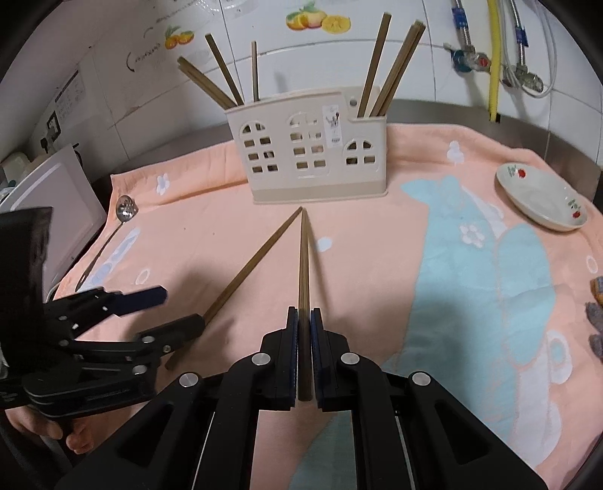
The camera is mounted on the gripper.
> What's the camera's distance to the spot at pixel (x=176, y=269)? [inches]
9.9in
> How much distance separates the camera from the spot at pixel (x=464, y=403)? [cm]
10.1cm
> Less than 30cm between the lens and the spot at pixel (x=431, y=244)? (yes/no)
yes
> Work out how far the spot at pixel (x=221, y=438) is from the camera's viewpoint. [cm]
4.3cm
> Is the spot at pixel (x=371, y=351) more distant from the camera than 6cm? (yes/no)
yes
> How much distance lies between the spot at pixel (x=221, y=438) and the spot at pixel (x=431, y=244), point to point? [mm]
236mm
